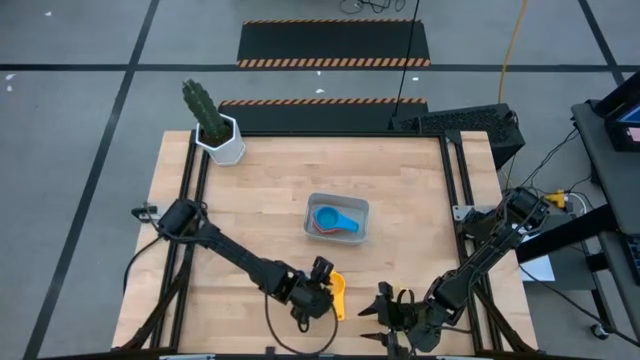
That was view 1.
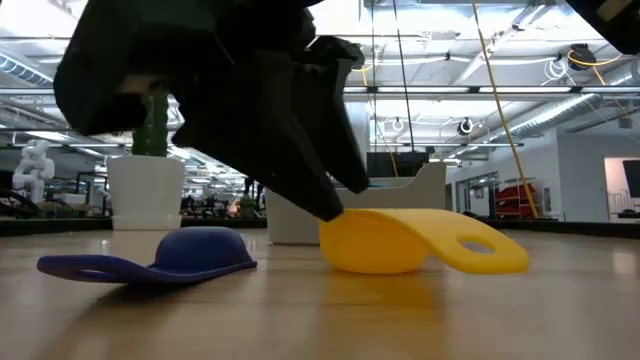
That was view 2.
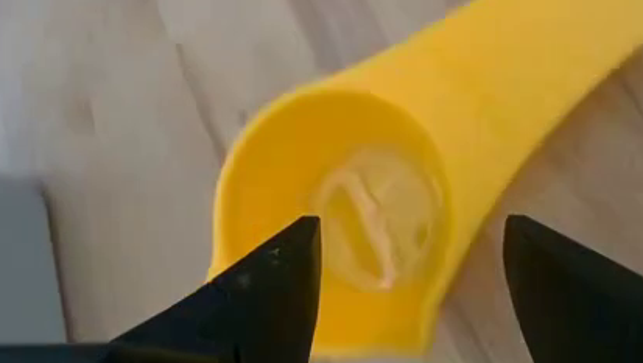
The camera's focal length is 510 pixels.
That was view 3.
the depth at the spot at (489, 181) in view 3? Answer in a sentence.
The camera is separated from the spot at (489, 181) in view 3 by 105 millimetres.
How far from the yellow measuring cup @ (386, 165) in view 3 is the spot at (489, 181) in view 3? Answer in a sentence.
From the spot at (489, 181) in view 3 to the yellow measuring cup @ (386, 165) in view 3 it is 35 millimetres.
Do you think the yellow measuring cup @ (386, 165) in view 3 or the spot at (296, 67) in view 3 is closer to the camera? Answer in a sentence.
The nearer to the camera, of the yellow measuring cup @ (386, 165) in view 3 and the spot at (296, 67) in view 3, is the yellow measuring cup @ (386, 165) in view 3.
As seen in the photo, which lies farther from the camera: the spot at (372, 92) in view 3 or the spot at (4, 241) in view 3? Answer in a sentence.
Between the spot at (372, 92) in view 3 and the spot at (4, 241) in view 3, the more distant from the lens is the spot at (4, 241) in view 3.
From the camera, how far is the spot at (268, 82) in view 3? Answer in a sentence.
The range from the camera to the spot at (268, 82) in view 3 is 170 millimetres.
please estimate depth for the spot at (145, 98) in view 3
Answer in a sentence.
The camera is separated from the spot at (145, 98) in view 3 by 196 millimetres.
